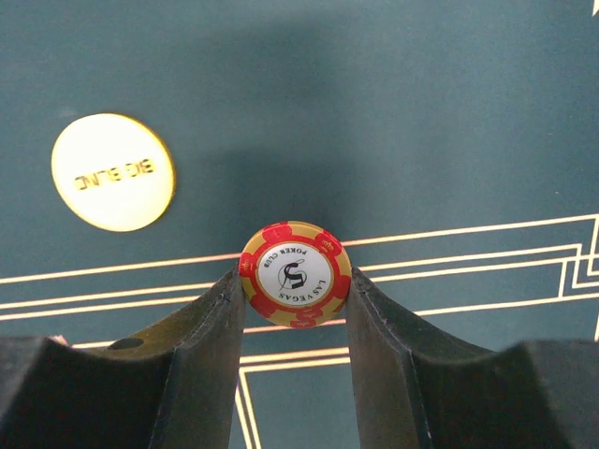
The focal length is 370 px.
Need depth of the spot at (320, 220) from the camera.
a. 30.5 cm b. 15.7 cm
b. 15.7 cm
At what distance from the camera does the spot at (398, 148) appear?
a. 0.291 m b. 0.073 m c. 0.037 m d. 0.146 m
d. 0.146 m
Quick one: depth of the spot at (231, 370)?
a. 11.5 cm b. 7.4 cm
a. 11.5 cm
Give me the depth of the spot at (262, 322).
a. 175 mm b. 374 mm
a. 175 mm
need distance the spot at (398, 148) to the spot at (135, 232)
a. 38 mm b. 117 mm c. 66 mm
b. 117 mm
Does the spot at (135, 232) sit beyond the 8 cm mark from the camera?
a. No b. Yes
b. Yes
